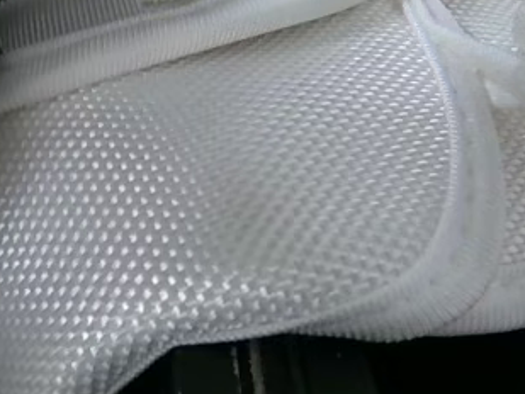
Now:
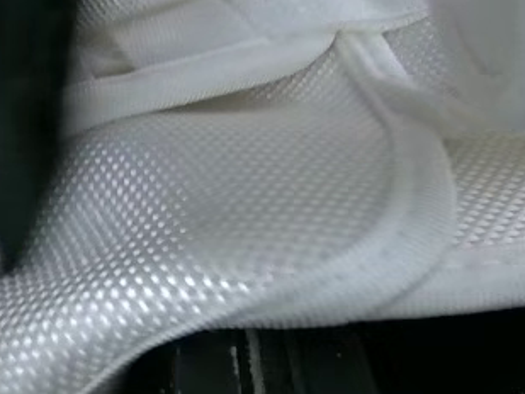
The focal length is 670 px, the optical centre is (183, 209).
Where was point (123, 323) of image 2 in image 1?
[155, 327]
